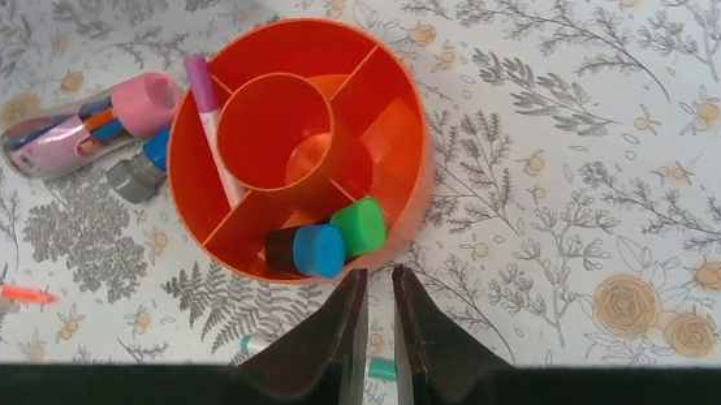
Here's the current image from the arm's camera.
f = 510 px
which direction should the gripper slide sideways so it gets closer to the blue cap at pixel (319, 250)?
left

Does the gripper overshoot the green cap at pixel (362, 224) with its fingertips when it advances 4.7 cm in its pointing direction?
No.

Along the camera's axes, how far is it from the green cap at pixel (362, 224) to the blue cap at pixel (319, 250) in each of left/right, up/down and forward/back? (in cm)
left by 2.1, then down by 1.2, then forward by 0.0

